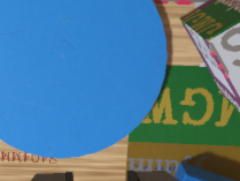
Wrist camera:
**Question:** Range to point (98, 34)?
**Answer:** approx. 289 mm

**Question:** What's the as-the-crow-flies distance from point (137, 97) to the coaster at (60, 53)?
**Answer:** approx. 43 mm

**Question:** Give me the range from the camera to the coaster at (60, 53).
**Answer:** approx. 290 mm

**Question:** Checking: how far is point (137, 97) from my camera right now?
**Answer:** approx. 299 mm

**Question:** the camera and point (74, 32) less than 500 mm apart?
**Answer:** yes

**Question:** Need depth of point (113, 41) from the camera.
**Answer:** approx. 291 mm

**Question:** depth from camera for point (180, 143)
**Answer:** approx. 312 mm

